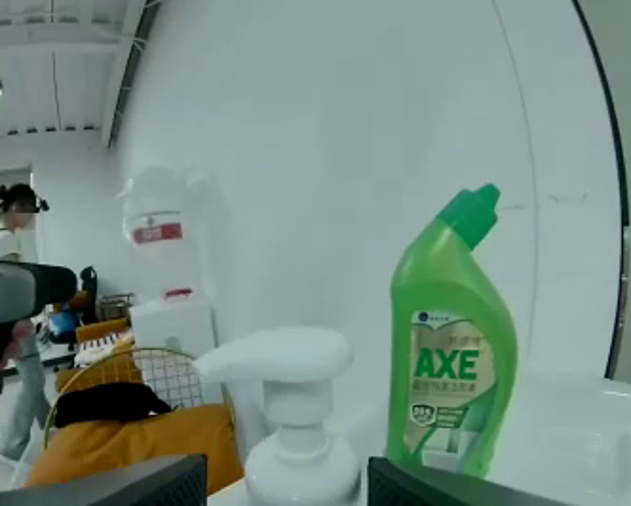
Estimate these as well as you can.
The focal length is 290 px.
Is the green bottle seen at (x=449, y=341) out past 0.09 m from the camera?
yep
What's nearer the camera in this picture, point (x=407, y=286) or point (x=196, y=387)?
point (x=407, y=286)
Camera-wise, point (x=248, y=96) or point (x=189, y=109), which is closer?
point (x=248, y=96)
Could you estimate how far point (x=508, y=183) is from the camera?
0.323 m
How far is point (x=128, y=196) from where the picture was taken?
0.918 m
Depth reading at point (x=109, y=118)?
2.736 m
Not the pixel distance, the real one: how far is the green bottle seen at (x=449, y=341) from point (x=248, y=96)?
0.797 m
